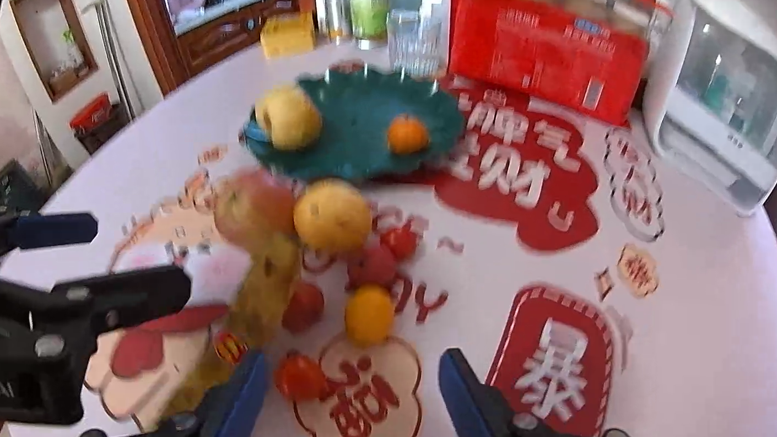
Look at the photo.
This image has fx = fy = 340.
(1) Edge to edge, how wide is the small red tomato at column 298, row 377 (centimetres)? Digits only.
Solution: 3.0
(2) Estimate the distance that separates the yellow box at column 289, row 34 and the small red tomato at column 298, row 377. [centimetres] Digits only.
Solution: 60.2
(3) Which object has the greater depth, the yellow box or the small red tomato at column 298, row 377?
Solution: yellow box
